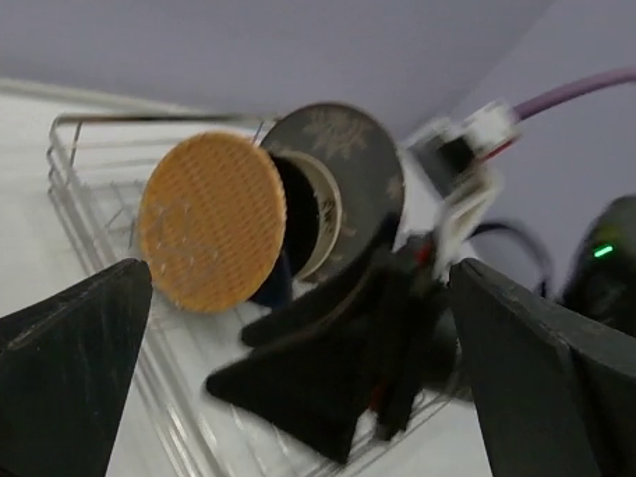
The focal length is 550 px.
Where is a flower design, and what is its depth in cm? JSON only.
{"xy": [339, 133], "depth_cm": 63.4}
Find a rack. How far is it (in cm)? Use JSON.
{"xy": [243, 473], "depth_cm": 48.6}
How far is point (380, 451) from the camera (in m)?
0.578
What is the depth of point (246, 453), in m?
0.499
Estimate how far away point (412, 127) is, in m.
1.107
